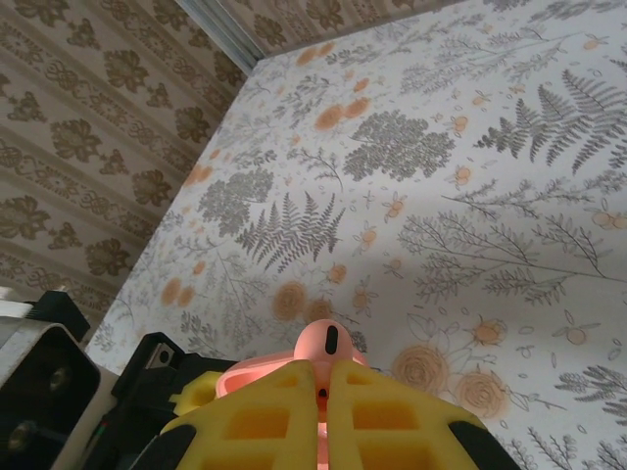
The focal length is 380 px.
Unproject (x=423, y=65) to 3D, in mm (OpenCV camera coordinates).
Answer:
(117, -186, 416)

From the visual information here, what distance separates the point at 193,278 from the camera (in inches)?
19.23

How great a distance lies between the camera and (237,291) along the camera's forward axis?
1.385 ft

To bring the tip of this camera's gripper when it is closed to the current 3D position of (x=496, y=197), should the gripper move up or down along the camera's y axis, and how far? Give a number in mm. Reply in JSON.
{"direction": "up", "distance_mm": 64}

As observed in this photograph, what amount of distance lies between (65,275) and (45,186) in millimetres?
144

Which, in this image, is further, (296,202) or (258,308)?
(296,202)

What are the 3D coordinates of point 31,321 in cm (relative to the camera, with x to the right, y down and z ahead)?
(-9.2, 2.8, 12.3)

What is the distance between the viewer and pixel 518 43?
349 mm

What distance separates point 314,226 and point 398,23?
11.64 inches

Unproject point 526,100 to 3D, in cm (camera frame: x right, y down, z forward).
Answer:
(17.4, -11.2, 31.4)

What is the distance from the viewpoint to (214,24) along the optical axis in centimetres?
69.7

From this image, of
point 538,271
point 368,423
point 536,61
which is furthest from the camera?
point 536,61

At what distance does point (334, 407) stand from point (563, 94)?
1.079 feet

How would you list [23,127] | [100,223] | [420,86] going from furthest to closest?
[100,223] → [23,127] → [420,86]

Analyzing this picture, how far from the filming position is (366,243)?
0.344m

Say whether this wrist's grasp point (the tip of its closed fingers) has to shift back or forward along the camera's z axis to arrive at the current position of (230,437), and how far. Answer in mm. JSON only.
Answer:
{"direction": "back", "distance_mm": 30}

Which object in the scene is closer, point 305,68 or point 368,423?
point 368,423

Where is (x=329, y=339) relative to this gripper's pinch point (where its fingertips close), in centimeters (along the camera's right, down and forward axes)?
(0.2, -0.9, 0.4)

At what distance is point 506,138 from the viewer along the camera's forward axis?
30.8cm

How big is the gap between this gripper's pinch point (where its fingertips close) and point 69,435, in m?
0.103

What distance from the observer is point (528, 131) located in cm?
30.0

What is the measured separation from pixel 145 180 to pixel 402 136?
48.6 cm

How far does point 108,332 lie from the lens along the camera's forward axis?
558 mm

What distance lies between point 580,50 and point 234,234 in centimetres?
39.1

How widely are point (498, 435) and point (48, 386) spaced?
0.734 feet

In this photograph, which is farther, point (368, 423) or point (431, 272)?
point (431, 272)

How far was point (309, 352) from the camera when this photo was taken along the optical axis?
94mm
